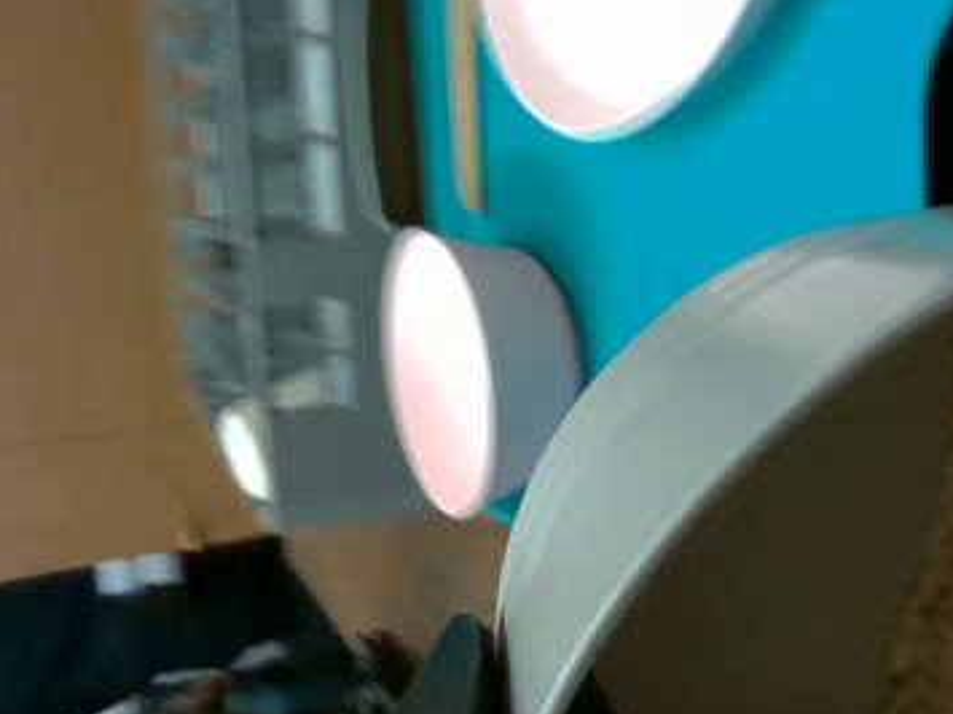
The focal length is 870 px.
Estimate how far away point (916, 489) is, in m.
0.12
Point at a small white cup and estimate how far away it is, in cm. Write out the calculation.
Pixel: (484, 358)
Endpoints: (480, 248), (480, 511)
Apparent span = 511 - 248 = 263 px
True span: about 10.4 cm
Distance from the camera = focal length * true span / apparent span = 870 * 10.4 / 263 = 34.4 cm
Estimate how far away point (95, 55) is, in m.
0.92
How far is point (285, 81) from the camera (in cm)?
45.3
